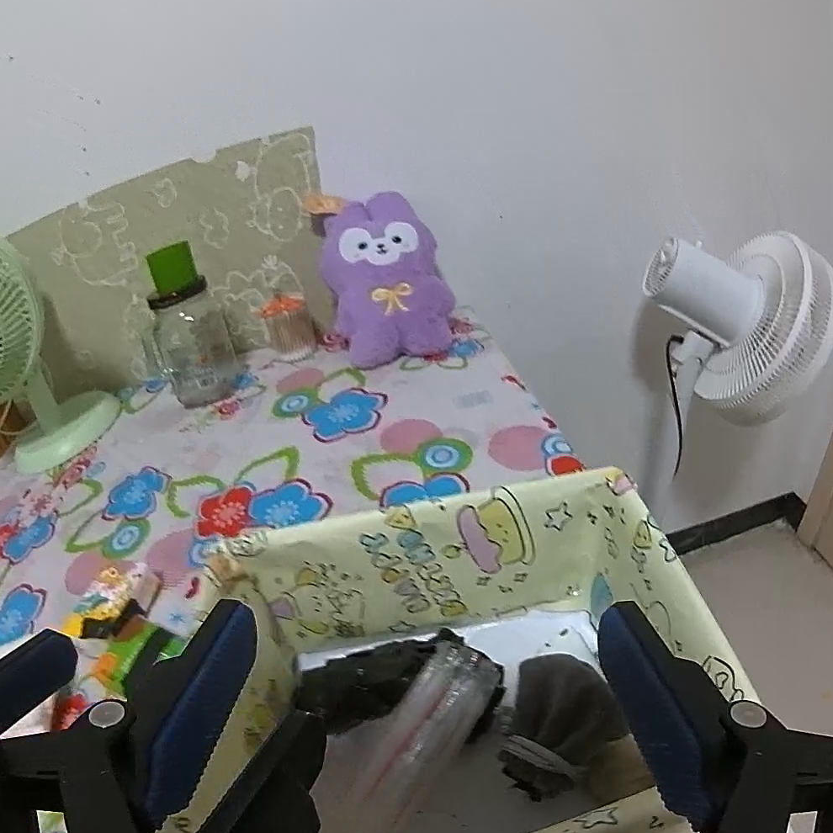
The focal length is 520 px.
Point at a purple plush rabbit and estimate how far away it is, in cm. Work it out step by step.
Position in the image: (395, 302)
Opposite edges: (332, 291), (437, 266)
Size in the image = √((437 - 332)² + (291 - 266)²) = 108 px
Physical size ≈ 12.3 cm
Depth = focal length × physical size / size in the image = 520 × 12.3 / 108 = 59.2 cm
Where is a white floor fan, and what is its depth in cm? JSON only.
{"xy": [764, 313], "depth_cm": 54.2}
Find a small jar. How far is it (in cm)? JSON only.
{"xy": [188, 347], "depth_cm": 51.9}
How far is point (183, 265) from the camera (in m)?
0.484
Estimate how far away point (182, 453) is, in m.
0.486
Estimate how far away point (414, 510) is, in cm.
22.6
